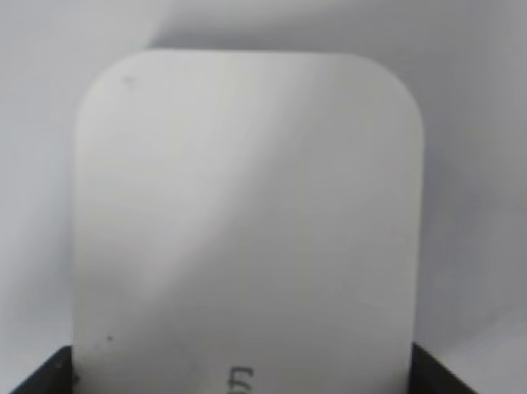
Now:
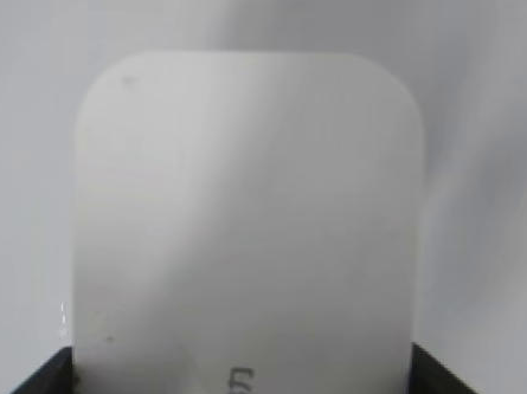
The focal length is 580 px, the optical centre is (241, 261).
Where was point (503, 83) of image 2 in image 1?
out of view
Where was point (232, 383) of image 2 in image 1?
moved
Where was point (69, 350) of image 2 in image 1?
on the gripper
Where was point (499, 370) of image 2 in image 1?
out of view
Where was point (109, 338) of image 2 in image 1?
moved
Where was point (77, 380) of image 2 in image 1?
on the gripper
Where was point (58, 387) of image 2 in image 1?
on the gripper
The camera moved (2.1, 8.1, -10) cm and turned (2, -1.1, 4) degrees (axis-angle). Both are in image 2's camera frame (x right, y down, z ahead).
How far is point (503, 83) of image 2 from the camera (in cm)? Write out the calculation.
Same point in image 1: out of view, so can't triangulate
Estimated depth ≈ 24.2 cm
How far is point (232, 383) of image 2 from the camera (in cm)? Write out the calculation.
Same point in image 1: it moved, so can't triangulate
Estimated depth ≈ 10.7 cm
